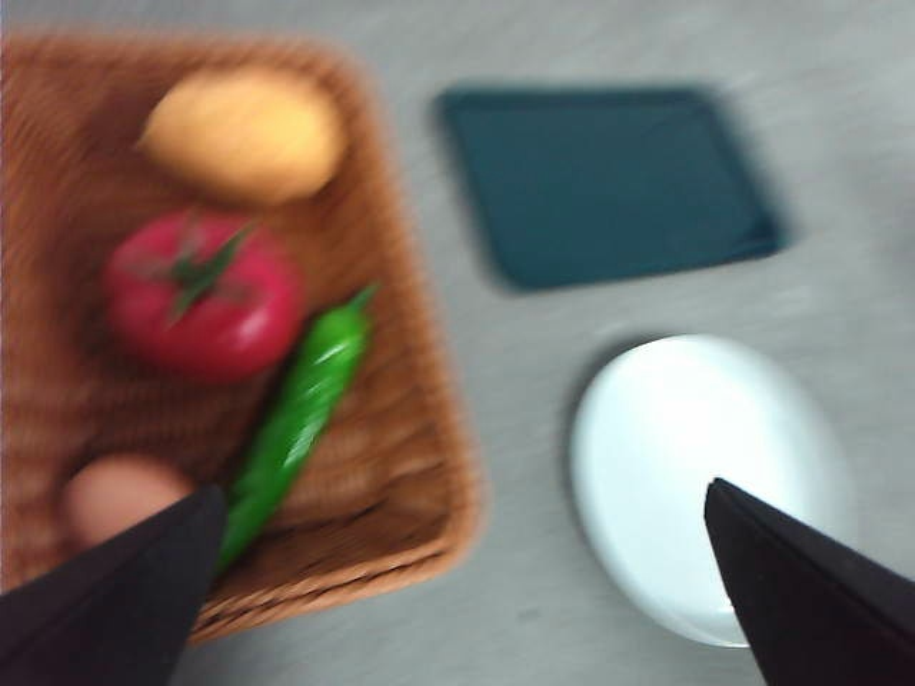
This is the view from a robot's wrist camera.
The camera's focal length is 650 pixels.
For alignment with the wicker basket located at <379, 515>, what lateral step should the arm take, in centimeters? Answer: Should be 4.6 cm left.
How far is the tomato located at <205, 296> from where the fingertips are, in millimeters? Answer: Approximately 207 mm.
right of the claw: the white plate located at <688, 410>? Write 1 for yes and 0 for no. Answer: 1
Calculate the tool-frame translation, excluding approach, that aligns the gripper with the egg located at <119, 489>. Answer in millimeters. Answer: The sideways and vertical offset from the gripper's axis to the egg located at <119, 489> is 145 mm left and 80 mm down.
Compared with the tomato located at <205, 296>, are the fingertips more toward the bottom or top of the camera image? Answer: The fingertips are nearer the bottom of the camera image than the tomato located at <205, 296>.
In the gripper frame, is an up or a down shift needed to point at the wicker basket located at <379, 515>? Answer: Go down.
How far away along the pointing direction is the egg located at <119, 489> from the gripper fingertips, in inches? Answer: Looks like 5.0 in.
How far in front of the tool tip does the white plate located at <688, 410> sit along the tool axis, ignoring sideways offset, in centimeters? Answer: Looks like 28.1 cm.
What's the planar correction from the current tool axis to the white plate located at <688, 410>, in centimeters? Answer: Move the gripper 14.4 cm right and 12.0 cm down.
